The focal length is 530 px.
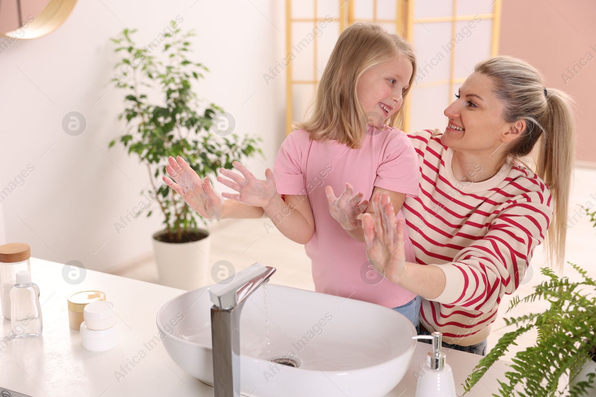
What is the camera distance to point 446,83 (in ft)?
13.6

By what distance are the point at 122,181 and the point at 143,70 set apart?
64 cm

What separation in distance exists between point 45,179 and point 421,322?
6.52 feet

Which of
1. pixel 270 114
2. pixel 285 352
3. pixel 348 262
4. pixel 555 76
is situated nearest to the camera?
pixel 285 352

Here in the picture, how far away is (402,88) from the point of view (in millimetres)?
1292

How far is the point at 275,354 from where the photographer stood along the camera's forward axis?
1051 millimetres

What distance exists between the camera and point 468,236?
1.25 meters

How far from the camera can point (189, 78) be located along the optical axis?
11.0 ft

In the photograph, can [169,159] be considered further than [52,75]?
No

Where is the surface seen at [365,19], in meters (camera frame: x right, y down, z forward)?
(0.53, -1.41, 4.16)

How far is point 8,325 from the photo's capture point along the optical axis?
1160 mm

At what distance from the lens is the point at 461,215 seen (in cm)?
126

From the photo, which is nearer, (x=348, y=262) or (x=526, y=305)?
(x=348, y=262)

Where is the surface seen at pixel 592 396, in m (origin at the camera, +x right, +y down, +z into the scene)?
(0.39, 0.26, 0.71)

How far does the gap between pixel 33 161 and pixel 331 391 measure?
2.16 meters

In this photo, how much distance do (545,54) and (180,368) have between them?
217 inches

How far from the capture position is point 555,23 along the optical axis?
5.30 metres

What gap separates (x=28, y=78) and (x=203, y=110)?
1.29 m

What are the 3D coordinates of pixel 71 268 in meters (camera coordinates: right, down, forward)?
(-0.60, 0.19, 1.41)

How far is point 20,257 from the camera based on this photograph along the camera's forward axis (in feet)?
3.80

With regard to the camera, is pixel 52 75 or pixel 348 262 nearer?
pixel 348 262

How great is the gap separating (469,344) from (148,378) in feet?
2.57

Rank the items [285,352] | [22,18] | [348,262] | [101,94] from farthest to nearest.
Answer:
[101,94]
[22,18]
[348,262]
[285,352]
